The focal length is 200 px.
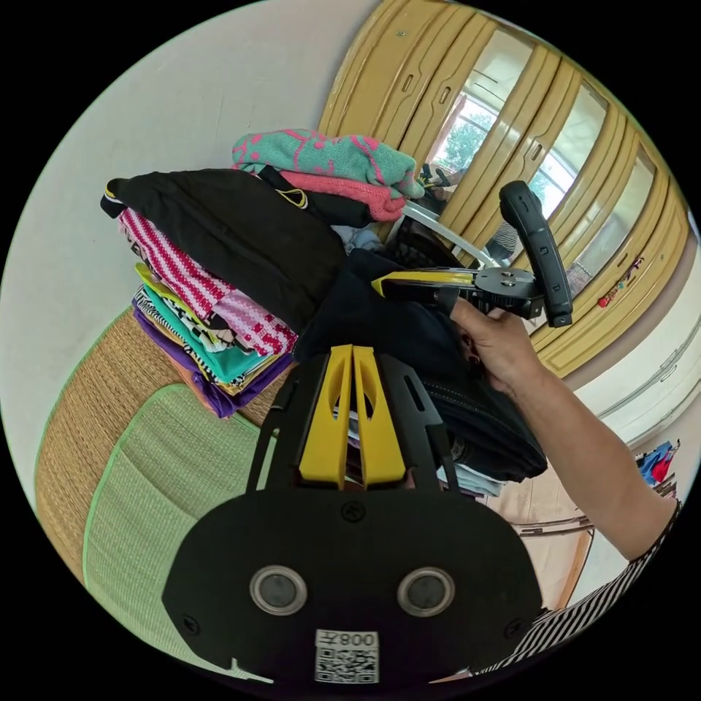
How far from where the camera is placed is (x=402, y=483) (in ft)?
0.202

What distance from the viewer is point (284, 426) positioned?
0.077 meters

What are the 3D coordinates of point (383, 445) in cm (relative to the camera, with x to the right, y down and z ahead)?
(1.0, 3.3, 7.1)

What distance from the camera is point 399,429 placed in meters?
0.076

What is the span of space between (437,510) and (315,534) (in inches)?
1.33

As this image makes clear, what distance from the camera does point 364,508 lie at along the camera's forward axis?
0.048m

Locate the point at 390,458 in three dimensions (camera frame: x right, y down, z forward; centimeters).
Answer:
(1.2, 3.6, 6.7)

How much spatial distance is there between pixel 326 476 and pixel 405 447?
3.0 centimetres

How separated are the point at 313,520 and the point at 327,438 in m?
0.033

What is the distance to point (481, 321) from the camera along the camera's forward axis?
0.144 m

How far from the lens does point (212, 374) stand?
0.316 metres

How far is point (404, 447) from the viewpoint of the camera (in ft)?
0.230

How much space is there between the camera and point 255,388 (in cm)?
38.6

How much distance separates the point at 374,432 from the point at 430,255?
0.463 metres

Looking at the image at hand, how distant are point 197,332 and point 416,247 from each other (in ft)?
1.555

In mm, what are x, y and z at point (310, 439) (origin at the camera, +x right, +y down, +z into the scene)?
(-17, 32, 73)

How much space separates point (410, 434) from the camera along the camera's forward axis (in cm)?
7.4
